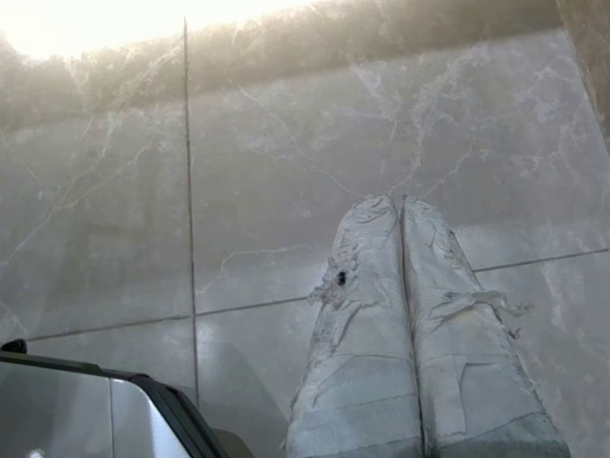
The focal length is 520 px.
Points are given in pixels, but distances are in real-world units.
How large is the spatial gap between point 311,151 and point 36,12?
54.2 cm

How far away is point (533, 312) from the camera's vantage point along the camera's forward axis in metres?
0.59

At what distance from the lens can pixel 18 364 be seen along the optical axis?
0.44 m

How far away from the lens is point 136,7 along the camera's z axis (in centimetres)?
87.4

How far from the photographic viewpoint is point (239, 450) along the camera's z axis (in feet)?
1.98

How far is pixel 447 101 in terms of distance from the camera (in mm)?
710

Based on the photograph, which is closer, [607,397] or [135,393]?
[135,393]

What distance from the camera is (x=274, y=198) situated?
70.8cm

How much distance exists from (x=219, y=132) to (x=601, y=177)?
512 millimetres

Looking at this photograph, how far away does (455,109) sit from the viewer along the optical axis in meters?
0.70

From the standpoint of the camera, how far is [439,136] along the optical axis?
0.69 metres

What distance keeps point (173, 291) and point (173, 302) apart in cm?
1.4

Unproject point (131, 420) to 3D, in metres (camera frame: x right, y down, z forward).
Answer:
(-0.128, 0.143, 0.402)

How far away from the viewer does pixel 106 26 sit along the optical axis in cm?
87.1

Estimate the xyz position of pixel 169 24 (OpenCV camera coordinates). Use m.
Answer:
(-0.208, -0.317, 0.850)

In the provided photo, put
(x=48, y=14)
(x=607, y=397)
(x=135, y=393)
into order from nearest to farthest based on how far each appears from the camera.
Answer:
(x=135, y=393), (x=607, y=397), (x=48, y=14)

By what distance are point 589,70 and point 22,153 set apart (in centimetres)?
80.3

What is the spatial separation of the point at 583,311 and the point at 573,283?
0.03 m

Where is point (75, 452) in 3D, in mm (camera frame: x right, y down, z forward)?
(-168, 166, 400)

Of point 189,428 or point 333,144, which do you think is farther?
point 333,144

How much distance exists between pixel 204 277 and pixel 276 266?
9.4 centimetres

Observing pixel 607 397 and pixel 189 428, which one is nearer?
pixel 189 428

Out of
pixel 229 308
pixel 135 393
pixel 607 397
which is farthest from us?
pixel 229 308
